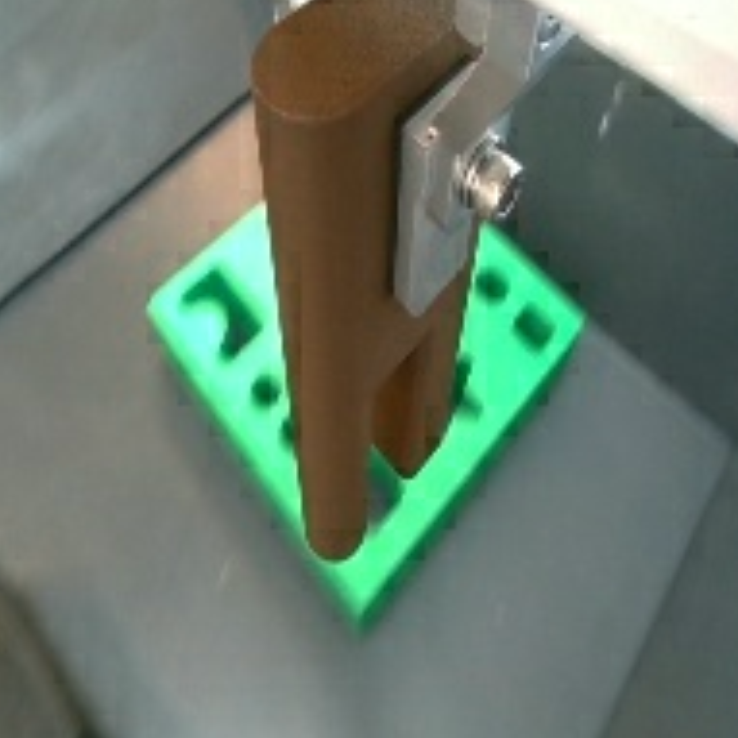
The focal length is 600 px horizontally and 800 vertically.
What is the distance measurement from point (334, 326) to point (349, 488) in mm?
61

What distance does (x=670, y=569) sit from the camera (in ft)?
1.40

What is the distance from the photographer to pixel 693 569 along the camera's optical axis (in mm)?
415

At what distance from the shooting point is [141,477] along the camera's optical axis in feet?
1.43

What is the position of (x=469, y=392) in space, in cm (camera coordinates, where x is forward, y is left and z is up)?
(41.8, -6.9, -1.2)

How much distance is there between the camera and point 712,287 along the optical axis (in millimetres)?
431

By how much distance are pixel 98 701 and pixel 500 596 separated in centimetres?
26.4

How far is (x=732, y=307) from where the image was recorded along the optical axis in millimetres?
427

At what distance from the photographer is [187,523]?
0.42 metres

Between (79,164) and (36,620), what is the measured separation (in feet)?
0.95

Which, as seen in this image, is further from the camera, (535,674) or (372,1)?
(535,674)

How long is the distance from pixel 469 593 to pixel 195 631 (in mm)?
183

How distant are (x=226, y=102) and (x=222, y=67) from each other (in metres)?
0.03

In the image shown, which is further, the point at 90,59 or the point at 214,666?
the point at 90,59

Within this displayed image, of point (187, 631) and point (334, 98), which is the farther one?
point (187, 631)

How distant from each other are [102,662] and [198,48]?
1.375 feet

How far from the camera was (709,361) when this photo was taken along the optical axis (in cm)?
45.3

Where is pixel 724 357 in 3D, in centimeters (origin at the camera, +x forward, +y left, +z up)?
(44.4, -25.9, 0.7)

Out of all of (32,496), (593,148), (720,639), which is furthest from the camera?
(593,148)

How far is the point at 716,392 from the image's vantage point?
0.46m

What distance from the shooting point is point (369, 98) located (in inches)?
4.24

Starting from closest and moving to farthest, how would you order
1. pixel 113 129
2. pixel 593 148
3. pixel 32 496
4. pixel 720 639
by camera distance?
pixel 720 639, pixel 32 496, pixel 593 148, pixel 113 129

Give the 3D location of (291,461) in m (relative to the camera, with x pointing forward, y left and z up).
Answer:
(0.391, 0.050, -0.045)
